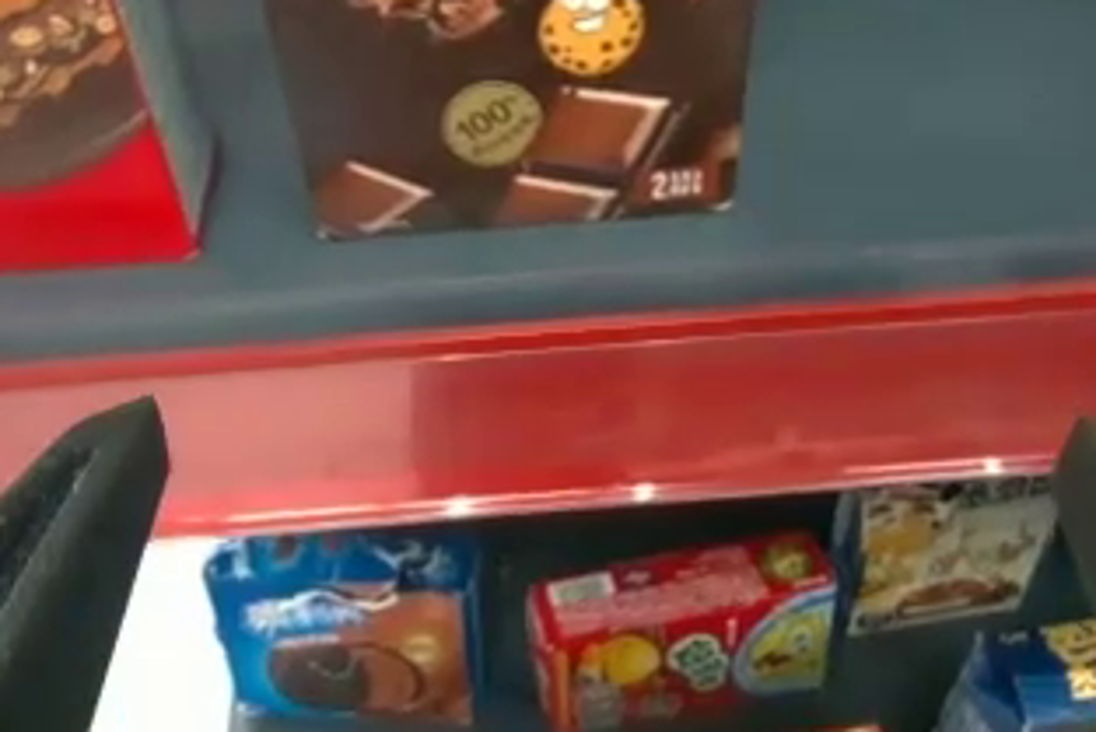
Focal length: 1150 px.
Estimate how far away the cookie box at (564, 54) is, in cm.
19.6
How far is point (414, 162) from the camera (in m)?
0.21
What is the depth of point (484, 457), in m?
0.22
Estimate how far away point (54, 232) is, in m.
0.21
